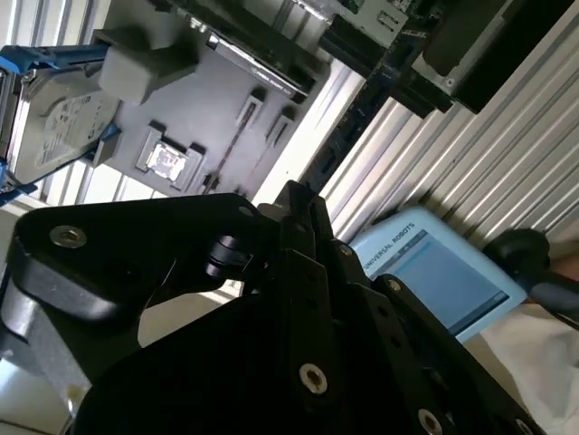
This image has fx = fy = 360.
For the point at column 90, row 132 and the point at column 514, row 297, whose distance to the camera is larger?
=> point at column 514, row 297
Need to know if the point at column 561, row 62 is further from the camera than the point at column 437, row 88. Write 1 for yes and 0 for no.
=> 1
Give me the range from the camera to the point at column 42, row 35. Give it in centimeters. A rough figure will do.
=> 35
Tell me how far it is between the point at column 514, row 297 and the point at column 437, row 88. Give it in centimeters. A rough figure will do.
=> 35
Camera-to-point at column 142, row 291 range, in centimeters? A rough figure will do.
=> 7
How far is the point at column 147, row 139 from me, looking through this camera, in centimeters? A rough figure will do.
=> 38
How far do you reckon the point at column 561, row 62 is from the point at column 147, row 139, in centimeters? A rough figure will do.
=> 42
